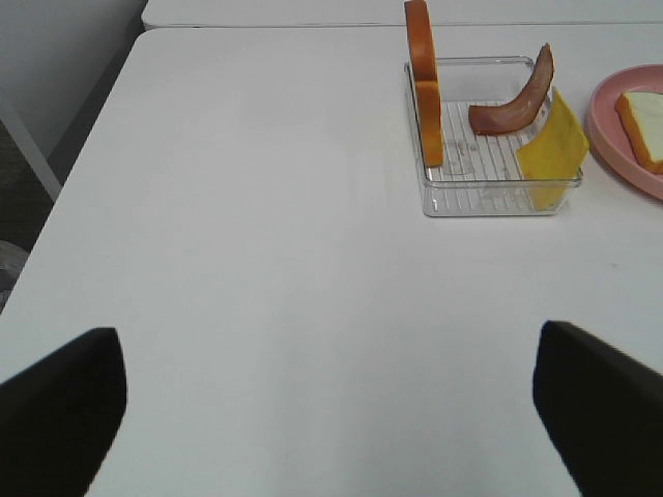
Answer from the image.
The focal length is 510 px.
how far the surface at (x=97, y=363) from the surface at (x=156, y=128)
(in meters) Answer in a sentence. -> distance from the surface at (x=97, y=363) to the surface at (x=156, y=128) is roughly 0.494 meters
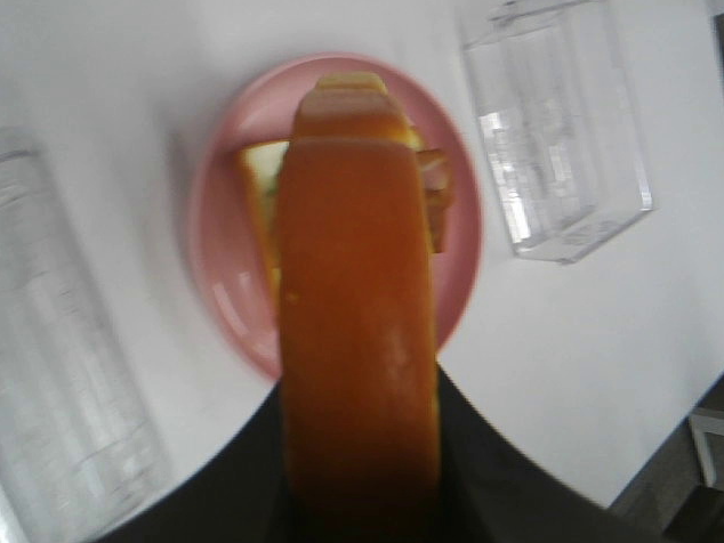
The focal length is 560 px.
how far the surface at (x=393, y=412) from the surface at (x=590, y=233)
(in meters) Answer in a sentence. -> distance from the surface at (x=393, y=412) to the surface at (x=590, y=233) is roughly 0.446 meters
